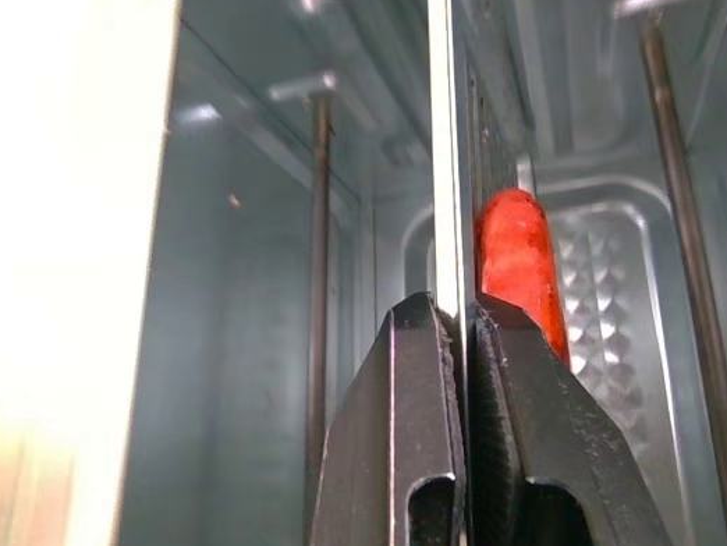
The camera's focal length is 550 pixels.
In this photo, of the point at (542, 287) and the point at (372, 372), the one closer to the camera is the point at (372, 372).
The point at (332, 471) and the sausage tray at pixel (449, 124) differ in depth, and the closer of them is the point at (332, 471).
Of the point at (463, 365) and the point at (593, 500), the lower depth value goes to the point at (593, 500).
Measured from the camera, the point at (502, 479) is 6.2 centimeters away.
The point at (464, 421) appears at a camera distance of 7.6 centimeters.
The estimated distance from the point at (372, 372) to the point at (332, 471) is 1.5 centimeters.
